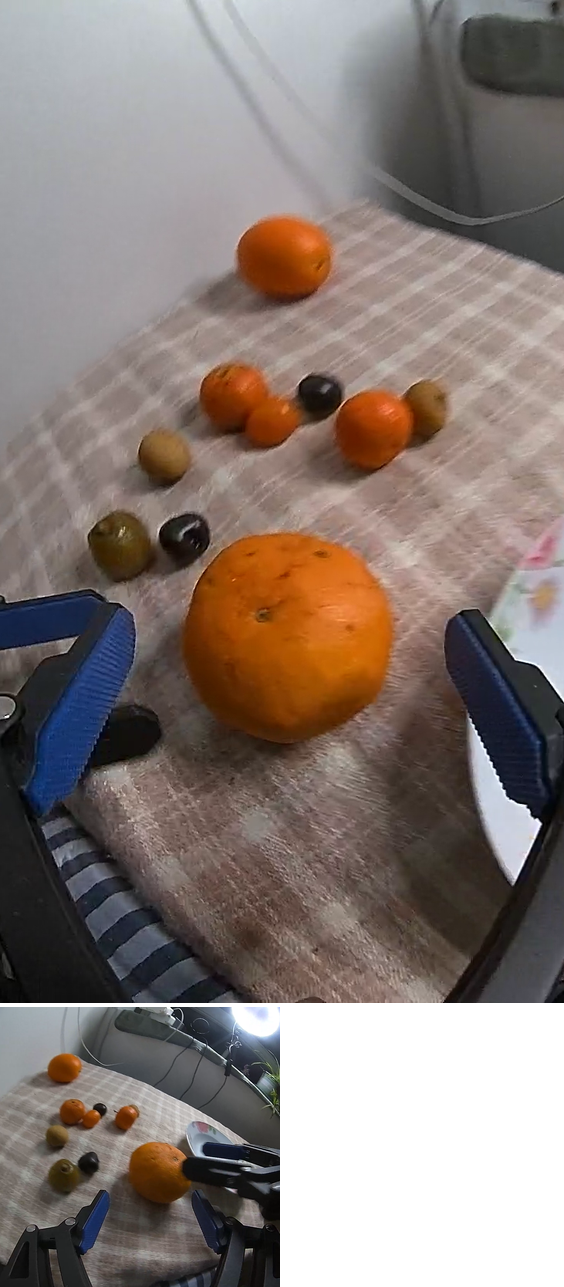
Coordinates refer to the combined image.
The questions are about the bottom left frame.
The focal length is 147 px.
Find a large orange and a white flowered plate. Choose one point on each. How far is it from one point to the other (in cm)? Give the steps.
Large orange: pixel (159, 1171), depth ≈ 14.0 cm
White flowered plate: pixel (194, 1135), depth ≈ 27.9 cm
Gap in the image plane ≈ 9.3 cm
Depth gap = 27.9 - 14.0 = 13.9 cm
Total distance = √(gap in the image plane² + depth gap²) = √(9.3² + 13.9²) = 16.7 cm
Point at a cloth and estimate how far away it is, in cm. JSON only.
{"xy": [130, 1245], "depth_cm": 12.8}
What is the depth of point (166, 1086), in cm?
52.0
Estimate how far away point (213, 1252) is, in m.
0.154
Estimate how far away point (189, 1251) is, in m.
0.146
